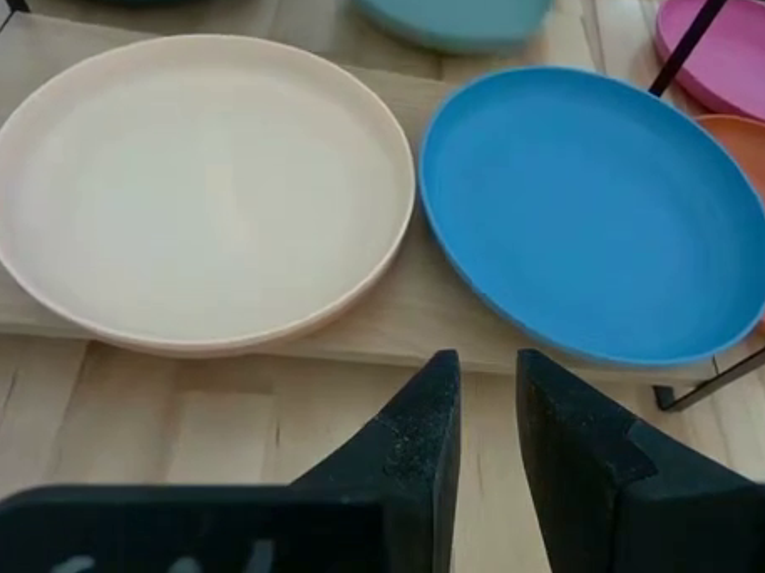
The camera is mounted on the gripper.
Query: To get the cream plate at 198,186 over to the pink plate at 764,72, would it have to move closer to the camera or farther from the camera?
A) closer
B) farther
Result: B
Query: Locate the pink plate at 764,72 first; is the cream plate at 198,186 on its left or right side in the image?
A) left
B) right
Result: A
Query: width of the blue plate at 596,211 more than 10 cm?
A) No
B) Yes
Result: B
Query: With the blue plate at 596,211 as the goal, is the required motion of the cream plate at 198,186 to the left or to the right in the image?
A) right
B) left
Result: A
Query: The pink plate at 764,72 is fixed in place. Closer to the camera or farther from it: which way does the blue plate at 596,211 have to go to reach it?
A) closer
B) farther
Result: B
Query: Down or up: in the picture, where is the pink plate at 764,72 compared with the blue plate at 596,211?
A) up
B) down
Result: A
